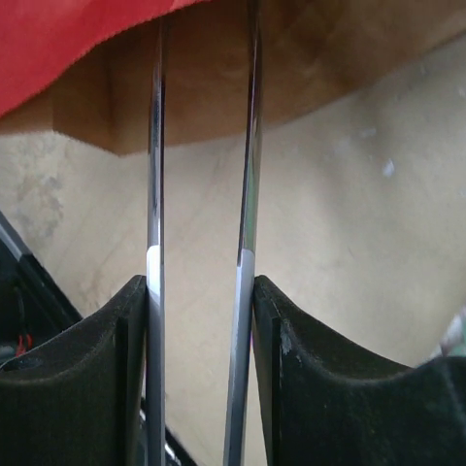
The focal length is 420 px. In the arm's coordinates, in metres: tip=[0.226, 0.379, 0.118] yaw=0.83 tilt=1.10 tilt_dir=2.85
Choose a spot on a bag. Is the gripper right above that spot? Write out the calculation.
Bag: pixel (61, 53)
Spot straight below the gripper: (325, 272)
Error right in the picture ≈ -0.055 m
Error up in the picture ≈ 0.092 m
Picture right, in the arm's axes = (cos(yaw), sin(yaw)) = (cos(0.83), sin(0.83)) = (0.675, 0.738)
Picture up, in the arm's axes = (-sin(yaw), cos(yaw)) = (-0.738, 0.675)
Move = error right · picture right + error up · picture up = -0.055 · (0.675, 0.738) + 0.092 · (-0.738, 0.675) = (-0.105, 0.022) m
Target = tip + move = (0.226, 0.379) + (-0.105, 0.022) = (0.121, 0.401) m
Distance to move = √((-0.105)² + 0.022²) = 0.107 m
Lined up (within 0.02 m)? 0.107 ≥ 0.02, so no
